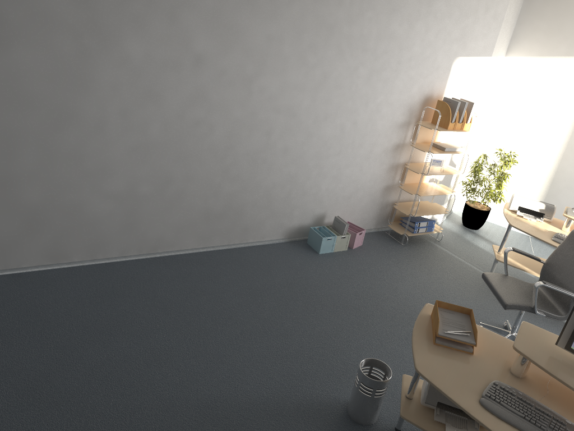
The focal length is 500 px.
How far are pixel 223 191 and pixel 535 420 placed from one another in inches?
124

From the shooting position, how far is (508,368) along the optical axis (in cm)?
278

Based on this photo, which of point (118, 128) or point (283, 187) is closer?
point (118, 128)

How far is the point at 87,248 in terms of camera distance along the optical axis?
4.27m

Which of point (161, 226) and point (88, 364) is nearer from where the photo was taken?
point (88, 364)

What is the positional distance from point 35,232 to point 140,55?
1.64 metres

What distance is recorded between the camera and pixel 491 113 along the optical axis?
660 cm

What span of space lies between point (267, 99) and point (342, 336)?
217 cm

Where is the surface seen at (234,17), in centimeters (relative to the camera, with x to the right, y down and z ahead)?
(-42, -160, 403)

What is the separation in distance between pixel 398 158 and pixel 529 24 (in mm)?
2441

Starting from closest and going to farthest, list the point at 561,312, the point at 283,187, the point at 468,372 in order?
the point at 468,372
the point at 561,312
the point at 283,187

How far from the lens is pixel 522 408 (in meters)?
2.46

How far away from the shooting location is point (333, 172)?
528 centimetres

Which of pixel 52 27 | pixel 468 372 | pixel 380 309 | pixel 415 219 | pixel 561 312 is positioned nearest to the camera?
pixel 468 372

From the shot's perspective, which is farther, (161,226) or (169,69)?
(161,226)

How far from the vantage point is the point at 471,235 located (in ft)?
20.9

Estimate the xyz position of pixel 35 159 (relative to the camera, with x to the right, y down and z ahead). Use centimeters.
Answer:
(-190, -42, 375)

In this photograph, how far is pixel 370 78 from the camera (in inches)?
196

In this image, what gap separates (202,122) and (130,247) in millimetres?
1298

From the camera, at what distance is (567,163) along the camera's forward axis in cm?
627

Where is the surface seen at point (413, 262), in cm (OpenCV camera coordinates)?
(138, 51, 540)

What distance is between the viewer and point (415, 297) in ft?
15.6

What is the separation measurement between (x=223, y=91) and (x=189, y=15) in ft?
2.19
